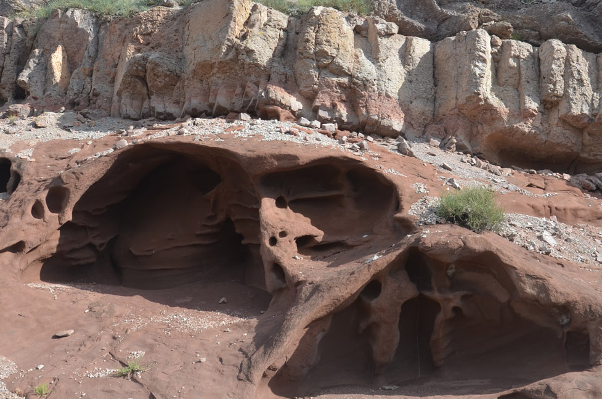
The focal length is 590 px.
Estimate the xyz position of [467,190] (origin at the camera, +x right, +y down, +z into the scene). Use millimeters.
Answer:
(2181, -122, 7586)

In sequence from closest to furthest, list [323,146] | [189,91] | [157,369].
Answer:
1. [157,369]
2. [323,146]
3. [189,91]

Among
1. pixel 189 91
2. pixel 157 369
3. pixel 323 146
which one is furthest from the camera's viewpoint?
pixel 189 91

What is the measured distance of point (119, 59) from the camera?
10.8 metres

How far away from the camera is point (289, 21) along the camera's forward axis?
33.1ft

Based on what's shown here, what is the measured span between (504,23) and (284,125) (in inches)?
182

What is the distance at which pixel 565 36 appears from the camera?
10.5m

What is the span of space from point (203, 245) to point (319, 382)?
3.52m

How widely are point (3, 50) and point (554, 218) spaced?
10.5 meters

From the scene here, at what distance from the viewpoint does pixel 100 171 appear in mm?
8644

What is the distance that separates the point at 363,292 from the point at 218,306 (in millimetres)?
2240

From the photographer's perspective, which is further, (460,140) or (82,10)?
(82,10)

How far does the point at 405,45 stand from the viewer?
10.1 meters

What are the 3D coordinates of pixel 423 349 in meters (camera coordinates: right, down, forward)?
(1.51, 1.84, 7.27)

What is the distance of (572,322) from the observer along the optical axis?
20.5 ft

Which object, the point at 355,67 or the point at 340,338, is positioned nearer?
the point at 340,338

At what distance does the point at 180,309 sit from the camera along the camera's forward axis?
806cm

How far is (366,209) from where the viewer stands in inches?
331

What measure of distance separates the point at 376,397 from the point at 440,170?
362 cm

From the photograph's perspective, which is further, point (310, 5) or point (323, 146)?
point (310, 5)

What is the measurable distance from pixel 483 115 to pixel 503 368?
438 centimetres

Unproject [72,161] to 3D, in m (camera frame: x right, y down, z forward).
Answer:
(-3.30, -0.56, 8.83)

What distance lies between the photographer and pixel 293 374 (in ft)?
22.0
